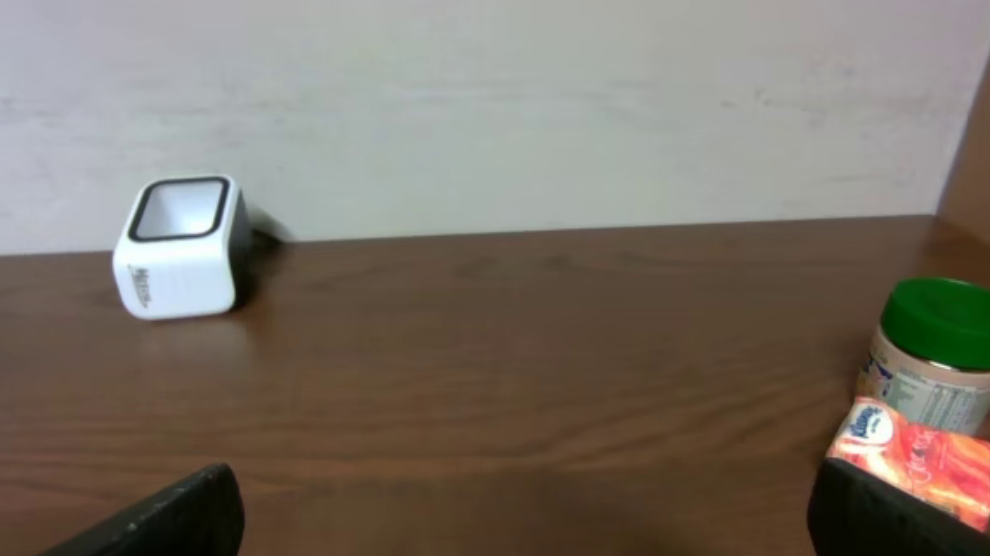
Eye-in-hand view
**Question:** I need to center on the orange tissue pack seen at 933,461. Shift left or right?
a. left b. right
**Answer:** b. right

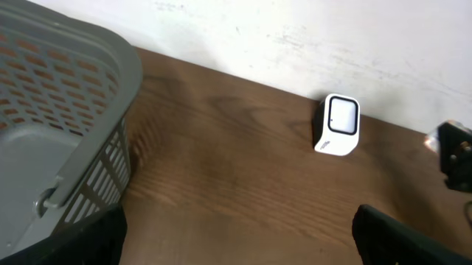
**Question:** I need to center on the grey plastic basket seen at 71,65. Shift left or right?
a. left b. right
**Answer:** a. left

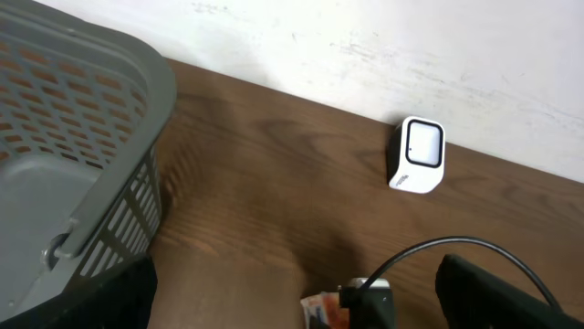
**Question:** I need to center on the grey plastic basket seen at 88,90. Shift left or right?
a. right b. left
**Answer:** b. left

